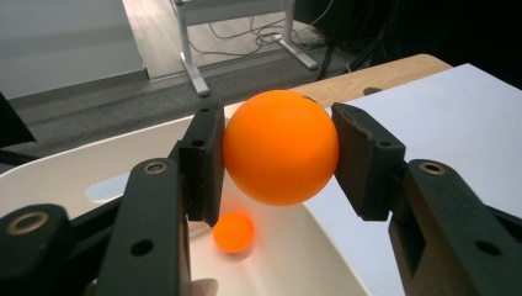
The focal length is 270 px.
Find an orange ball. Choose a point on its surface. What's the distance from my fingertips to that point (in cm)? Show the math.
Where the fingertips would meet: pixel (272, 136), depth ~ 10.8 cm
Orange ball: pixel (233, 231), depth ~ 27.3 cm
Ahead = object depth - fingertip depth = 27.3 - 10.8 = 16.5 cm
Right of the fingertips ~ -3.3 cm
Down from the fingertips ~ 8.9 cm
Distance = sqrt(ahead**2 + right**2 + down**2) = sqrt(16.5**2 + (-3.3)**2 + 8.9**2) = 19.0 cm
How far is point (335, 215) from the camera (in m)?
0.320
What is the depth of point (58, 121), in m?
1.424
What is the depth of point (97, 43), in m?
1.503
